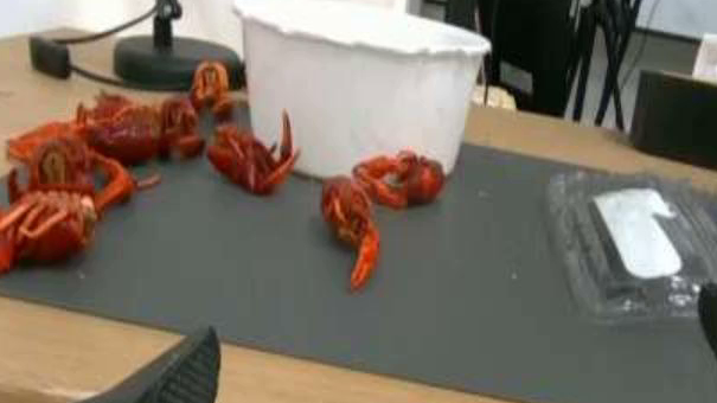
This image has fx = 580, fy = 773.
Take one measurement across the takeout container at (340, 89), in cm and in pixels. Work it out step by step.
Physical size ~ 18.1 cm
Edges: (246, 77), (467, 107)
Size in the image = sqrt((467 - 246)**2 + (107 - 77)**2) = 223 px
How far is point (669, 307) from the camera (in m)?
0.339
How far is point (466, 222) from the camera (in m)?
0.442
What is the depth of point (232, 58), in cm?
68.5
